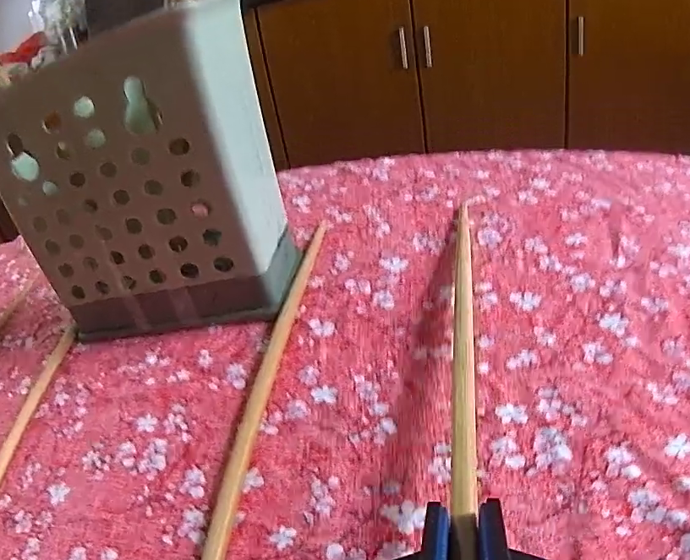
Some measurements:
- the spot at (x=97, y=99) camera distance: 18 centimeters
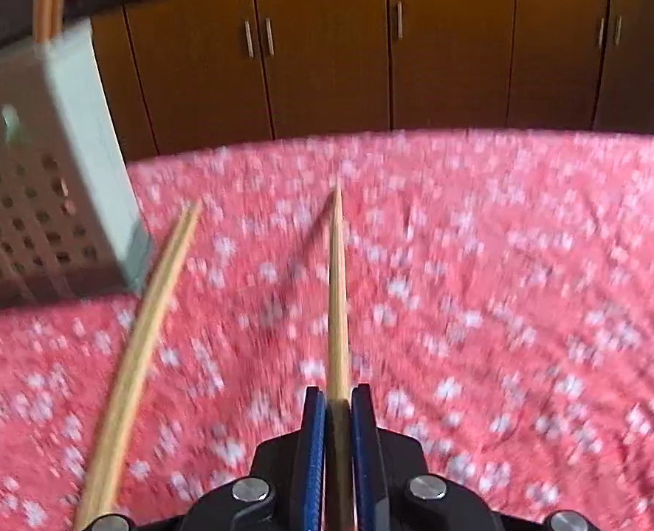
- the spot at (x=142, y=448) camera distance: 17 centimeters
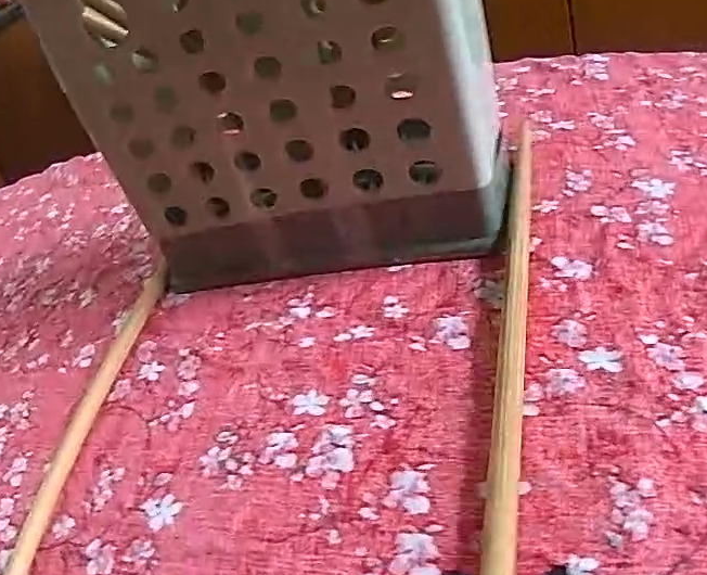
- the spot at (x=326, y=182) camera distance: 21 centimeters
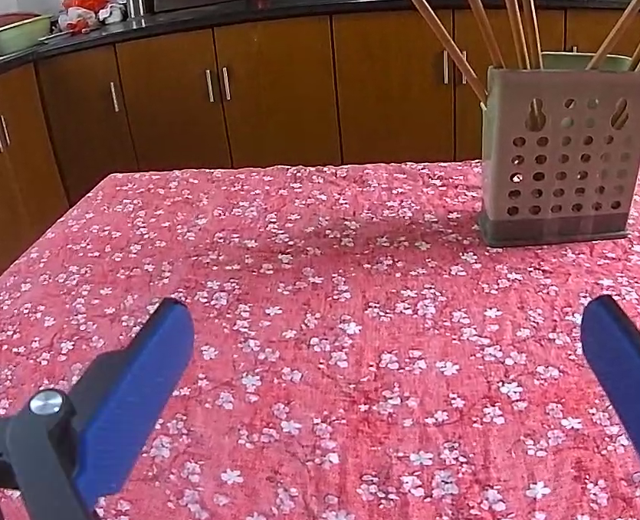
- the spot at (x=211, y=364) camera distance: 29 centimeters
